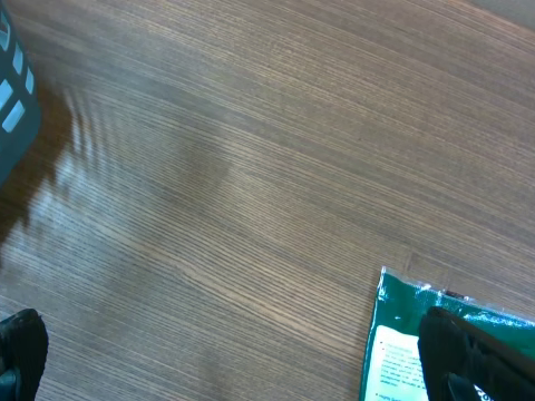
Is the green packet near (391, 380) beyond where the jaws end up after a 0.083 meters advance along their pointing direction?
yes
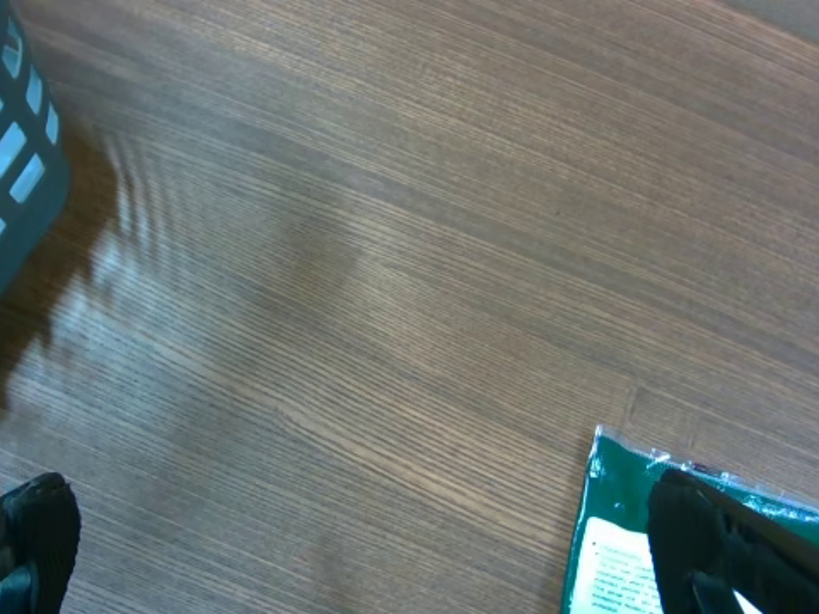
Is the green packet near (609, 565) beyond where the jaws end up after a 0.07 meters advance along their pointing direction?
yes
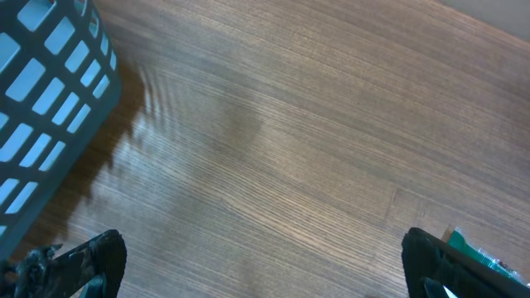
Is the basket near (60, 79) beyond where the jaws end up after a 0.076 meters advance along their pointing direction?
yes
